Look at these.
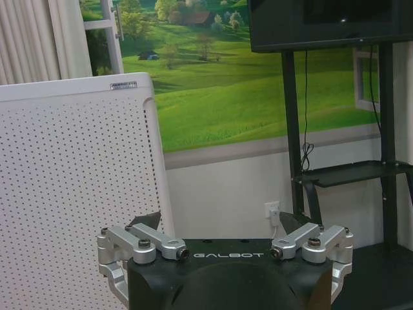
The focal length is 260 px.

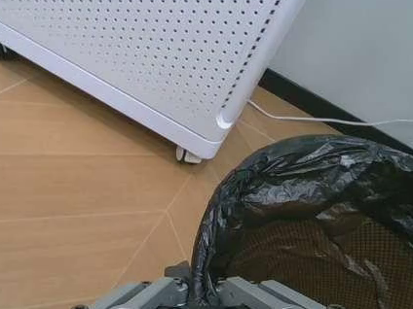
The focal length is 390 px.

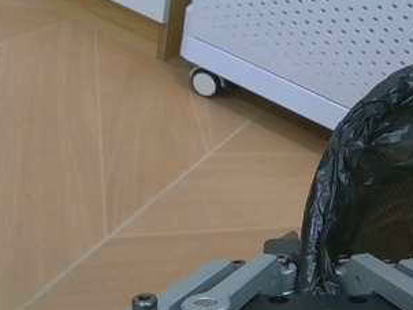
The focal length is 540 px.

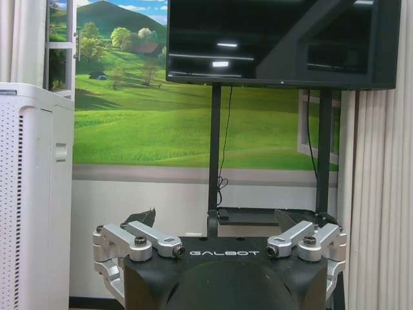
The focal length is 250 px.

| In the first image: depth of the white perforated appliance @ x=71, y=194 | 69cm |
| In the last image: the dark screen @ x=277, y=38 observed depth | 102cm |
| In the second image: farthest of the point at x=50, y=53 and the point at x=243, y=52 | The point at x=50, y=53 |
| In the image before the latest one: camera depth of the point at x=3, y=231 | 60cm |
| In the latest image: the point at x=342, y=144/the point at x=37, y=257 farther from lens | The point at x=342, y=144 |
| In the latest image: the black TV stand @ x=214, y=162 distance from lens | 115cm |
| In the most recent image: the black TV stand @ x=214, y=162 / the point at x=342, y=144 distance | 62cm |
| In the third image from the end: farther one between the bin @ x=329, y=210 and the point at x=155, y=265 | The point at x=155, y=265 |
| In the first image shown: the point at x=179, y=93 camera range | 120cm |
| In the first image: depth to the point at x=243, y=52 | 122cm |
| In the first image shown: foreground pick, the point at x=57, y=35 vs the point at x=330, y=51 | The point at x=57, y=35 |
